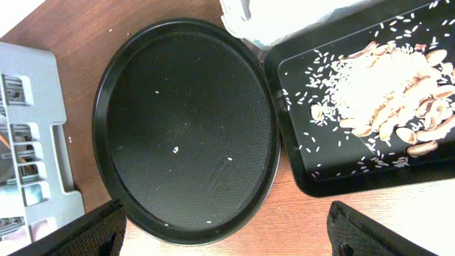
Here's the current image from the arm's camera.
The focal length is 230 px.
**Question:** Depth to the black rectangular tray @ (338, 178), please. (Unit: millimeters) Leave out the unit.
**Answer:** 290

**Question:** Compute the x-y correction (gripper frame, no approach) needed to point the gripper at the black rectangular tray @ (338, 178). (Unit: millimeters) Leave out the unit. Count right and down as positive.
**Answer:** 142, 108

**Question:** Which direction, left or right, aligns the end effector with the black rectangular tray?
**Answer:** right

